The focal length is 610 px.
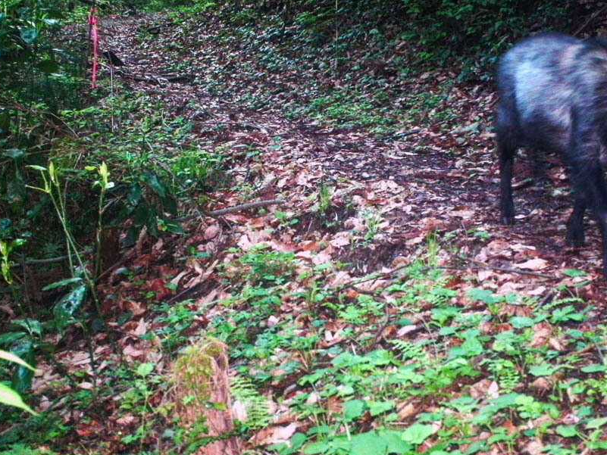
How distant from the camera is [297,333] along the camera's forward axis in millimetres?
4039

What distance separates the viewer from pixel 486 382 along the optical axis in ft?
10.5

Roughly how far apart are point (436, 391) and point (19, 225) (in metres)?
3.58

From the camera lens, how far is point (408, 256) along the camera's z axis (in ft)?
15.4

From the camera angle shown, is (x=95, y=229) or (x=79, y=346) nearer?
(x=79, y=346)

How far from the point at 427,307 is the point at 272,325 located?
1060 millimetres

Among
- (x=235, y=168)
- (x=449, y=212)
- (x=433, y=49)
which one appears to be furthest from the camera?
(x=433, y=49)

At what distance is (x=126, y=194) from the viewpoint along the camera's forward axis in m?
5.07

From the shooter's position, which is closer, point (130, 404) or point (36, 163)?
point (130, 404)

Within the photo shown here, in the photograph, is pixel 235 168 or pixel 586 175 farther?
pixel 235 168

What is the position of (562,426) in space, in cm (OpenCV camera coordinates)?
(115, 89, 277)

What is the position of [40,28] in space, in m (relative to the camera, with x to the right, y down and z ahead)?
(-2.06, -1.56, 4.74)

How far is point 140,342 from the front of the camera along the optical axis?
4508 millimetres

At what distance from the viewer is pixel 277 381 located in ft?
11.9

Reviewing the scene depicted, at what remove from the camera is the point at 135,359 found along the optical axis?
14.2 ft

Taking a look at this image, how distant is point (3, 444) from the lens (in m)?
3.46

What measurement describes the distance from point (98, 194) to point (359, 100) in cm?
533

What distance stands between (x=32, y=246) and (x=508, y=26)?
7.43 metres

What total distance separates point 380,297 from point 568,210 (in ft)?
7.69

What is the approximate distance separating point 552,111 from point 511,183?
3.24 feet

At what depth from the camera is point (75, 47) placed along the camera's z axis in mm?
9758

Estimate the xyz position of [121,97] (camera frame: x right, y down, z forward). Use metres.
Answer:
(-2.72, -1.95, 9.11)

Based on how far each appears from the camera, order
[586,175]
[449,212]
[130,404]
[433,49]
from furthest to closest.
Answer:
1. [433,49]
2. [449,212]
3. [586,175]
4. [130,404]
